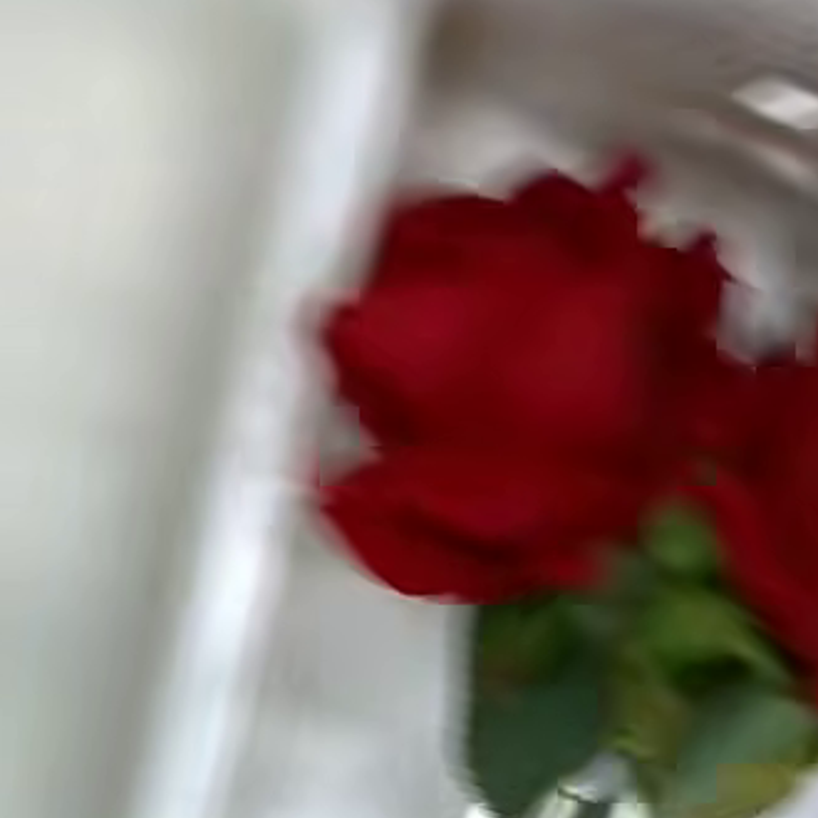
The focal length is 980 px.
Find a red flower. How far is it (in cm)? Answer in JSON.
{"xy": [516, 392], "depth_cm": 15.3}
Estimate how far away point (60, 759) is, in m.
0.241
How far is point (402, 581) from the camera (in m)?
0.167
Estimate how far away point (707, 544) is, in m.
0.153
